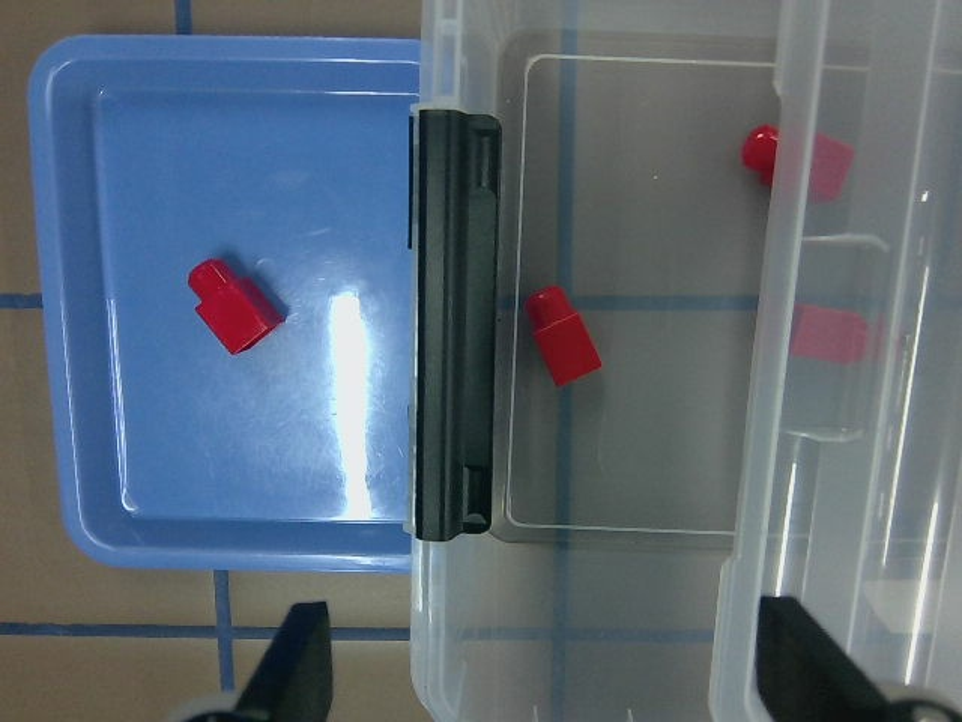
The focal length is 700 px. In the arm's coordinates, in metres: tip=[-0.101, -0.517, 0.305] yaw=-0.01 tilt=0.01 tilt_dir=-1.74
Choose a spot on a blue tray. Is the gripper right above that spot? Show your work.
Blue tray: at (248, 151)
Spot straight below the gripper: (508, 392)
Offset right in the picture ≈ -0.162 m
Offset up in the picture ≈ 0.157 m
Picture right, in the arm's axes = (cos(yaw), sin(yaw)) = (cos(-0.01), sin(-0.01)) = (1.000, -0.010)
Picture up, in the arm's axes = (-sin(yaw), cos(yaw)) = (0.010, 1.000)
Move = offset right × picture right + offset up × picture up = -0.162 × (1.000, -0.010) + 0.157 × (0.010, 1.000) = (-0.160, 0.159) m
New position = tip + move = (-0.101, -0.517) + (-0.160, 0.159) = (-0.261, -0.358) m
Length of the move = √((-0.160)² + 0.159²) = 0.226 m
Lined up (within 0.02 m)? 0.226 ≥ 0.02, so no
